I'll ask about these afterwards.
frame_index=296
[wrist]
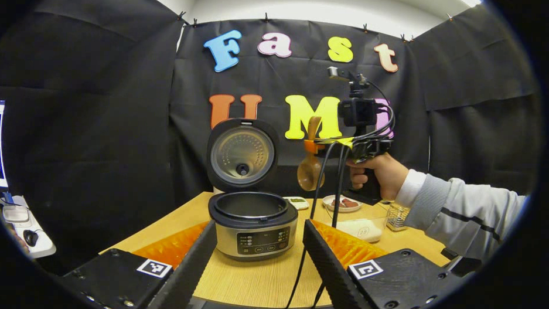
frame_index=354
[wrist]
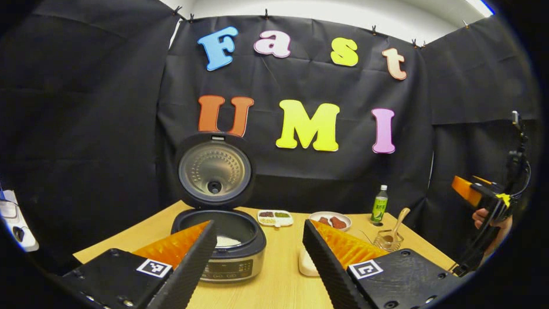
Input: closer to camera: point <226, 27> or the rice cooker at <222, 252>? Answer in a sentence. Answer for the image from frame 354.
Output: The rice cooker at <222, 252> sits closer.
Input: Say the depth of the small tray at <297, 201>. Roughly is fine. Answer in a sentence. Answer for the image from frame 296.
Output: It's about 35 inches away.
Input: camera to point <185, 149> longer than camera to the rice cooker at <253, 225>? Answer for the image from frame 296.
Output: yes
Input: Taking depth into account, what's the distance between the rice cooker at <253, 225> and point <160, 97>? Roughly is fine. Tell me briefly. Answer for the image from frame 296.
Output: Estimated: 40 inches.
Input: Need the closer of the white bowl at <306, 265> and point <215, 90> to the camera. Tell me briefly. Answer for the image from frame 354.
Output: Should be the white bowl at <306, 265>.
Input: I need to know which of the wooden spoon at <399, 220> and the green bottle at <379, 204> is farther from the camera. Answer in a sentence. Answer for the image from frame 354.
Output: The green bottle is further away.
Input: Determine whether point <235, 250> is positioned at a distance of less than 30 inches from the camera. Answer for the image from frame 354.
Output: yes
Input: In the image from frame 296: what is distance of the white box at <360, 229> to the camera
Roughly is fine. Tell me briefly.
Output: Depth: 18 inches.
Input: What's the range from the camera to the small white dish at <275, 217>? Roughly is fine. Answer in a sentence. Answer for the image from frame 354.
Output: I'd estimate 32 inches.
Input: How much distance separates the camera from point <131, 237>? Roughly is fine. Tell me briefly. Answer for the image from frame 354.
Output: About 16 inches from the camera.
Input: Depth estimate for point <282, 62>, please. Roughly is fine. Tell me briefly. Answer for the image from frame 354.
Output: 39 inches from the camera.
